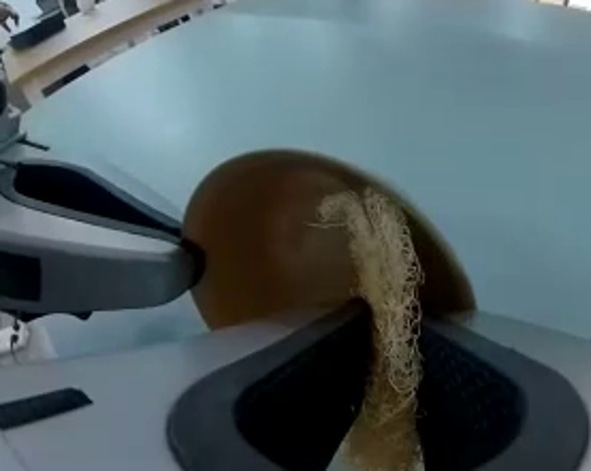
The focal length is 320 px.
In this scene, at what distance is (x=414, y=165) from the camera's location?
238 mm

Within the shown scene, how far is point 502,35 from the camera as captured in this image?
332mm

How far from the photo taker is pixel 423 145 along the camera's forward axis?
0.812ft

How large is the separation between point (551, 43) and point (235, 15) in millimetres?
641

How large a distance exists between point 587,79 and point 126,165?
52.8 centimetres

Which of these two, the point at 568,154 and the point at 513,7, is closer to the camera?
the point at 568,154

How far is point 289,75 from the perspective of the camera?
37.9 centimetres

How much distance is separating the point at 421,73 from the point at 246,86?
22.1 cm

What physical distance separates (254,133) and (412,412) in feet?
0.922

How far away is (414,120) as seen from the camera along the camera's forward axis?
10.63 inches

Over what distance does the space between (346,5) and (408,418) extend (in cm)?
66.7

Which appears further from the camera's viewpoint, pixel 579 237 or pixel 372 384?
pixel 579 237

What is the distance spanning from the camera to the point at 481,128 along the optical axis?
0.240 m

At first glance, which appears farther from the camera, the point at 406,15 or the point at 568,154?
the point at 406,15

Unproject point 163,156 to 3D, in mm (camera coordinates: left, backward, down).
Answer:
(140, -334, -76)

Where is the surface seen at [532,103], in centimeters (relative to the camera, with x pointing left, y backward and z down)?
(-23.0, -24.0, -12.0)

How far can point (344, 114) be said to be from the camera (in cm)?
30.3

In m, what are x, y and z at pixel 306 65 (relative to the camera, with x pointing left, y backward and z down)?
(-0.006, -0.388, -0.222)

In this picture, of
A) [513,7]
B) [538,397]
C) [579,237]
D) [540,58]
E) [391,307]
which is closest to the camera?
[538,397]

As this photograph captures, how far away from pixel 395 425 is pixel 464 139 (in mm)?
226

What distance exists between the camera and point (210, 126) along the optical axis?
346 mm

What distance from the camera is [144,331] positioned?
0.220 meters

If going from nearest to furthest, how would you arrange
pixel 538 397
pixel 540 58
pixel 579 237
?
pixel 538 397
pixel 579 237
pixel 540 58
